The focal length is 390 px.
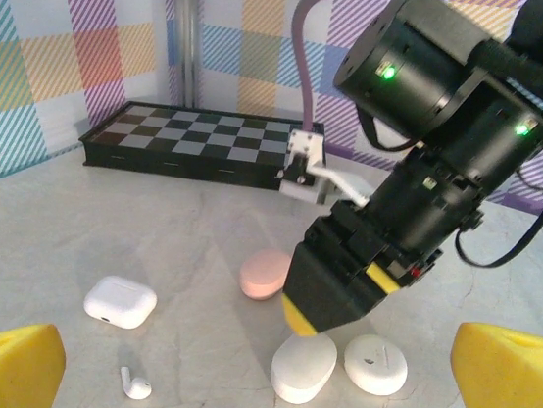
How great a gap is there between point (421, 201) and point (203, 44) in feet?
2.25

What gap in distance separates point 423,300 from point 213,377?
8.88 inches

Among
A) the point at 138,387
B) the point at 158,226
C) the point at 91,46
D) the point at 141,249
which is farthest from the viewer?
the point at 91,46

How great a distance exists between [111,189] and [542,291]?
0.53 m

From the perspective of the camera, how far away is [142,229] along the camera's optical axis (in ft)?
1.48

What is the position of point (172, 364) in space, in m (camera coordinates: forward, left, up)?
(0.307, 0.080, -0.129)

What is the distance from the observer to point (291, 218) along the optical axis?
0.50m

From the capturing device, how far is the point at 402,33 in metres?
0.20

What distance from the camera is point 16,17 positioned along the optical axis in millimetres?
491

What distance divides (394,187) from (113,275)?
0.862ft

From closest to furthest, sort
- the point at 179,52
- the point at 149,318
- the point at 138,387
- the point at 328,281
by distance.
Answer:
the point at 328,281 < the point at 138,387 < the point at 149,318 < the point at 179,52

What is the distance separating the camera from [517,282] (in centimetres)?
43.5

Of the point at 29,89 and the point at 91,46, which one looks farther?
the point at 91,46

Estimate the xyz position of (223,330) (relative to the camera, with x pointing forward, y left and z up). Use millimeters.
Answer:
(341, 42, -112)

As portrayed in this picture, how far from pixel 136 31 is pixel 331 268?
628 mm

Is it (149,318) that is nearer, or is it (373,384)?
(373,384)

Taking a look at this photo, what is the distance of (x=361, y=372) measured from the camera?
0.993ft

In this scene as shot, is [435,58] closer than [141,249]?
Yes

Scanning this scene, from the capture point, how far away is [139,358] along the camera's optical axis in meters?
0.31

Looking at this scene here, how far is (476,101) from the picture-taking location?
0.22m

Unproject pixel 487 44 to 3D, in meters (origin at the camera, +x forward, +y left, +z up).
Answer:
(0.201, -0.111, 0.082)

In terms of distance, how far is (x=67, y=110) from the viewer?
0.60 metres

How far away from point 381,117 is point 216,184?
35.6 cm
